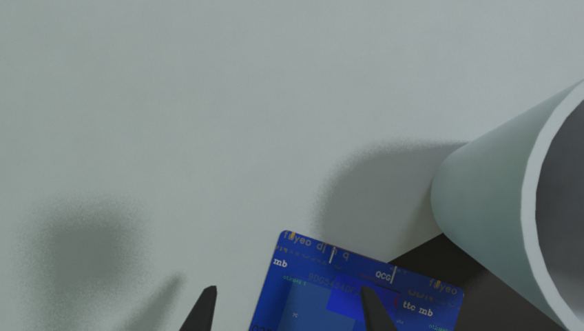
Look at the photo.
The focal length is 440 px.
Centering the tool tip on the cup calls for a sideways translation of 0.051 metres right.
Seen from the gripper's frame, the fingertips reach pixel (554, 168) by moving 0.108 metres right, 0.009 metres up and 0.057 metres forward.
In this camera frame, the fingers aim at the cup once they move up.
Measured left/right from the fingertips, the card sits 0.019 metres right.
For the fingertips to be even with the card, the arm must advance 0.045 metres.
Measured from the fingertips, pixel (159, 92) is 0.116 metres away.
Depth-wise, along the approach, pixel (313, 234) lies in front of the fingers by 0.059 metres.
